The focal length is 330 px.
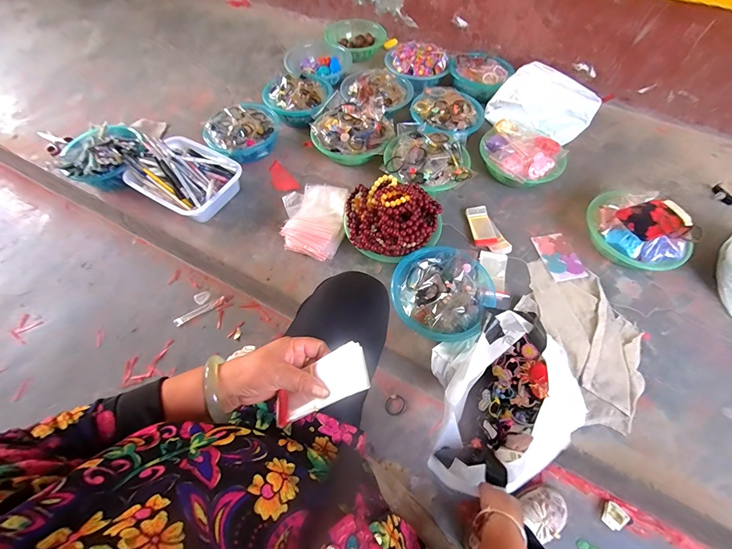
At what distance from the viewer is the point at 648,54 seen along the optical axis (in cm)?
105.5

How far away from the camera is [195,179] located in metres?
0.872

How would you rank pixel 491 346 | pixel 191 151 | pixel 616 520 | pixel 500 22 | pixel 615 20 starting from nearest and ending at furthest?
pixel 491 346 < pixel 616 520 < pixel 191 151 < pixel 615 20 < pixel 500 22

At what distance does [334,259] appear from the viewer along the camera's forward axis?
0.854 meters

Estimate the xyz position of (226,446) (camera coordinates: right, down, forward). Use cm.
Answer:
(-11.5, 14.2, 26.9)

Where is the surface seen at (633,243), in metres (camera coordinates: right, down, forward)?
(0.646, -0.075, 0.789)

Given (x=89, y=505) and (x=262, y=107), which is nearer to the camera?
(x=89, y=505)

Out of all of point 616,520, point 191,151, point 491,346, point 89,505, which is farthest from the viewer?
point 191,151

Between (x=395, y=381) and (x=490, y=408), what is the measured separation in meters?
0.287

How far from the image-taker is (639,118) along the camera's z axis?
1.202 metres

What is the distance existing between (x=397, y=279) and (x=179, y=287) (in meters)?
0.725

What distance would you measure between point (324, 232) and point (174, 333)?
22.00 inches

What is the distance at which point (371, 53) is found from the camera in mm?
1292

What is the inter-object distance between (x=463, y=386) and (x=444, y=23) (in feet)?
4.480

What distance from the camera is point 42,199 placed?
1.228 meters

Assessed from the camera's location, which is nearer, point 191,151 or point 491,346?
point 491,346

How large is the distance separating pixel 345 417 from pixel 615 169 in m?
1.112

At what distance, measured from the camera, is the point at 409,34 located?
4.410 feet

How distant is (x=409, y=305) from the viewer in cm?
72.6

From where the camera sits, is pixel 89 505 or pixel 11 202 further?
pixel 11 202

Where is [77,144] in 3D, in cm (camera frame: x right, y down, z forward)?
(-89.1, -40.0, 100.8)

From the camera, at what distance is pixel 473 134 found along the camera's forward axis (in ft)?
3.441

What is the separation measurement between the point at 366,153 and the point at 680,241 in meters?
0.820
